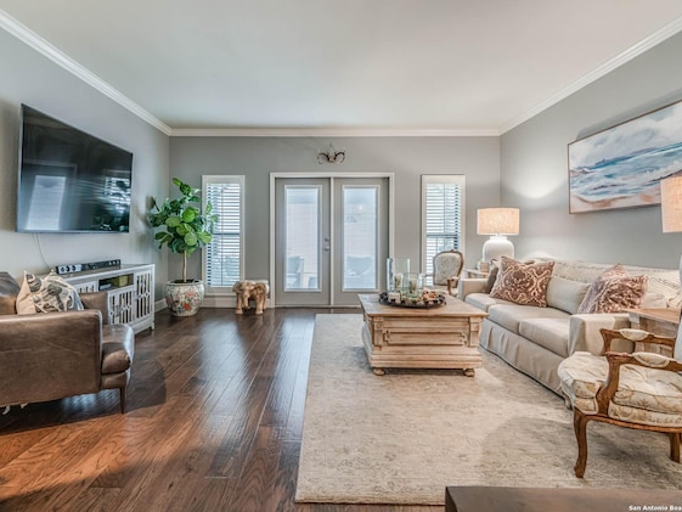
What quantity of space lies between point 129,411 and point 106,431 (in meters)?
0.24

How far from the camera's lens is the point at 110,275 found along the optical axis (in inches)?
139

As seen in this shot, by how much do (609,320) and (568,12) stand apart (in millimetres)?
2180

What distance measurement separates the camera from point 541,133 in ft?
14.9

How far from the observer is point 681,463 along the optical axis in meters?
1.78

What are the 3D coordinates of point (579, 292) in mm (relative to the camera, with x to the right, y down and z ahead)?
(1998, 306, 3068)

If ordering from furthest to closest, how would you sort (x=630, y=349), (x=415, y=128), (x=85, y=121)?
(x=415, y=128), (x=85, y=121), (x=630, y=349)

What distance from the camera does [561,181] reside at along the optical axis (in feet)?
13.7

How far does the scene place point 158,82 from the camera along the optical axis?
3884mm

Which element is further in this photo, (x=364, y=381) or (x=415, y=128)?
(x=415, y=128)

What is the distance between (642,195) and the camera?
3.02 metres

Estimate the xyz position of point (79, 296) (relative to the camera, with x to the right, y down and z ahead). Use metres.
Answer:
(-2.00, 0.31, 2.81)

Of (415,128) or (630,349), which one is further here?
(415,128)

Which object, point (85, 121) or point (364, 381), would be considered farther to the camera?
point (85, 121)

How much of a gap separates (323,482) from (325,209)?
4.44 meters

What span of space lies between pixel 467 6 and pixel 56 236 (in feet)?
12.8

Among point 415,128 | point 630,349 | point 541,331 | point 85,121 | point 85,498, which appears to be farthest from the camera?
point 415,128

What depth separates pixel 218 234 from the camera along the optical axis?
18.5 ft

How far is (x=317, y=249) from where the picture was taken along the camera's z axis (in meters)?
5.77

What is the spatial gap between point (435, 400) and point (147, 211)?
4.45m

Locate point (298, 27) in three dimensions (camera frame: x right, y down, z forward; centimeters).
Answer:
(-33, -178, 285)

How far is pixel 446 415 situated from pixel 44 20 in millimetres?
4067

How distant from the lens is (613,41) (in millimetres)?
3032
